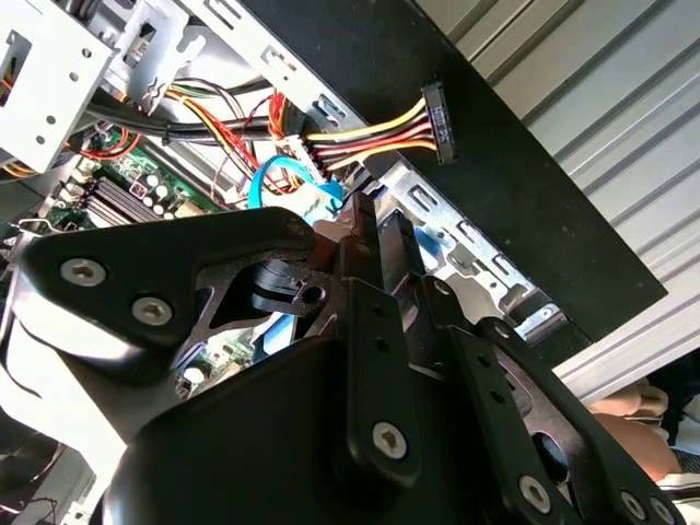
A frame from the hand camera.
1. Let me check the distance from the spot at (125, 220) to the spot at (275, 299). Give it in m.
~0.269 metres
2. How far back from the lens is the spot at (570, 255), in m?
~0.166 metres
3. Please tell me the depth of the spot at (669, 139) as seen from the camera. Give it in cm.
~31.3 centimetres
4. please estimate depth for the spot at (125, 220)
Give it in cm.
~33.1 centimetres
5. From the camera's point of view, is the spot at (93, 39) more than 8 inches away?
No
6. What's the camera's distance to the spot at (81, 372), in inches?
~2.6 inches
